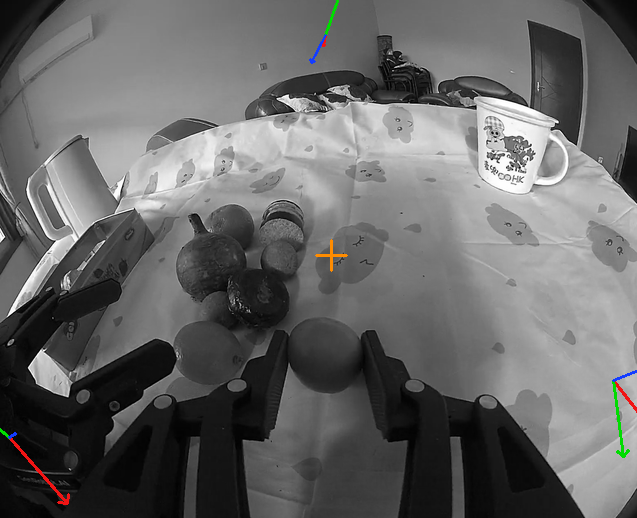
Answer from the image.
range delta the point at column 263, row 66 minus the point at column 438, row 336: 2110 mm
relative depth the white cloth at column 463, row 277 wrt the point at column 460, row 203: -64 mm
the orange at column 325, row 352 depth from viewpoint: 99 mm
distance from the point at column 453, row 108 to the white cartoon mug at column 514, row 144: 173 mm
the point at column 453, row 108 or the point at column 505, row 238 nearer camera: The point at column 505, row 238
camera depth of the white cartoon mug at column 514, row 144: 176 mm
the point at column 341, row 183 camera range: 260 mm
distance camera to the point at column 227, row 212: 197 mm
